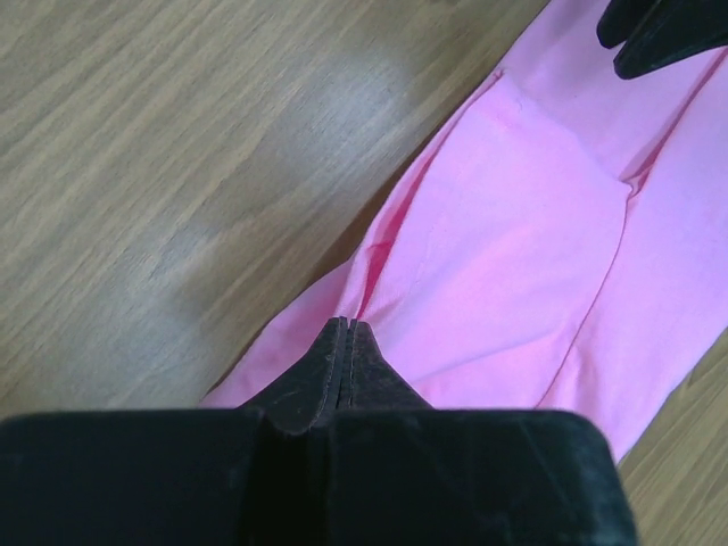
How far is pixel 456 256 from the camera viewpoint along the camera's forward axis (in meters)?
0.22

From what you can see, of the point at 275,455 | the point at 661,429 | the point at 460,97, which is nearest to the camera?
the point at 275,455

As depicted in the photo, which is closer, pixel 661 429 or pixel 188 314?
pixel 188 314

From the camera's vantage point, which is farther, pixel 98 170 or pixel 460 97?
pixel 460 97

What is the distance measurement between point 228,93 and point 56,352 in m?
0.14

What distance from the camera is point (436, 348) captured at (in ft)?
0.72

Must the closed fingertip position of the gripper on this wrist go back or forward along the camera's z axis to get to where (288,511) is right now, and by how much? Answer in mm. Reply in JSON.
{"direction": "back", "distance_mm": 95}

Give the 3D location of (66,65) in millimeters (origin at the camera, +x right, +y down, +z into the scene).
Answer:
(-126, -89, 184)

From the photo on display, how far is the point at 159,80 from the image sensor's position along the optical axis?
0.19 m

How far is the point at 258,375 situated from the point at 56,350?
8.8 cm

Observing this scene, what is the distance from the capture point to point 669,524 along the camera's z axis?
11.62 inches

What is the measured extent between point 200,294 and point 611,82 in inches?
9.75

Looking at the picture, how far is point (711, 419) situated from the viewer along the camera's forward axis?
296 millimetres

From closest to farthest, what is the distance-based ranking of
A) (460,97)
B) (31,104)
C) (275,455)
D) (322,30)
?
(275,455), (31,104), (322,30), (460,97)

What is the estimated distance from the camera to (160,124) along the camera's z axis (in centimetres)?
19.5

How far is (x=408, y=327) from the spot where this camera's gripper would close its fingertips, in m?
0.07

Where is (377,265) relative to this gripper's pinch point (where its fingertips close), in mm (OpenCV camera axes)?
(11, -23, 65)

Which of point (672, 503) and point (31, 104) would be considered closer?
point (31, 104)

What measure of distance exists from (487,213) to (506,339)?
0.216 feet

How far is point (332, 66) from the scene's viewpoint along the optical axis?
0.21 m

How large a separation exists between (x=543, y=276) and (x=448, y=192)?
67 mm

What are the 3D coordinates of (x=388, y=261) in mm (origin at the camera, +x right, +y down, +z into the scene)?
(10, -9, 211)

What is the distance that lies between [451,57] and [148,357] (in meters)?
0.21

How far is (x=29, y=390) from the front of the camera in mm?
191

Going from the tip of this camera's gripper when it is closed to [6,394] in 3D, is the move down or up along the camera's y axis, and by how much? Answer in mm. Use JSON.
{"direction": "down", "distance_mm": 33}

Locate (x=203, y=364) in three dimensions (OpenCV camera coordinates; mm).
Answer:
(-77, 40, 209)

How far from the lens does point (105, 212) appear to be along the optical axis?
192 mm
